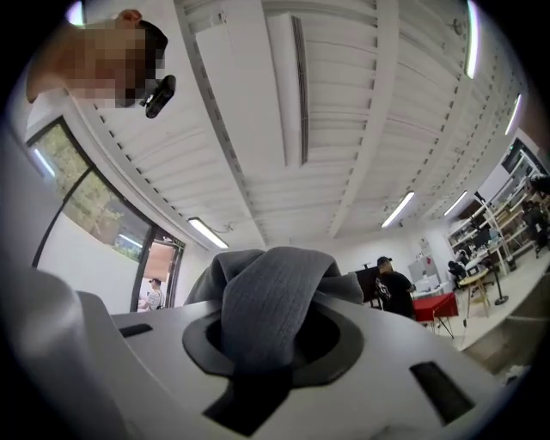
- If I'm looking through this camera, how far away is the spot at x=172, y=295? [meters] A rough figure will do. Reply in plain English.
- From the lens, the spot at x=172, y=295 is about 2.34 meters away.
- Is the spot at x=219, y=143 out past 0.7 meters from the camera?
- yes
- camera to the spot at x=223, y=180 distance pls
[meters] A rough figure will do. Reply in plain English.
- Along the camera's viewing axis, the spot at x=223, y=180 is 1.82 meters out.
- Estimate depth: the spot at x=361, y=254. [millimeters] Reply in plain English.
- The distance between the lens and the spot at x=361, y=254 is 3168 millimeters.
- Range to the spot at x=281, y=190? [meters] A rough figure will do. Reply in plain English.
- The estimated depth of the spot at x=281, y=190 from the camera is 2.11 meters.
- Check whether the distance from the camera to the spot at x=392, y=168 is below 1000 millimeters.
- no
